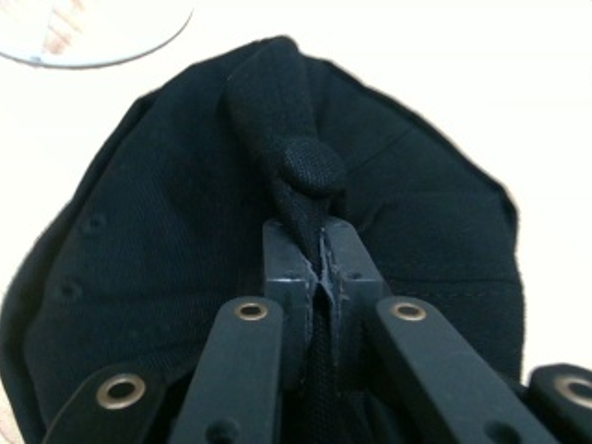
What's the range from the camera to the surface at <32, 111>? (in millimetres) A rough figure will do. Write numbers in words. one hundred ninety millimetres
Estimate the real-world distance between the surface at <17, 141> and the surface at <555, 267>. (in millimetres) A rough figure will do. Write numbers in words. two hundred sixty-seven millimetres
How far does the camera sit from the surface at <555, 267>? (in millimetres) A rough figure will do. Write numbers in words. two hundred five millimetres
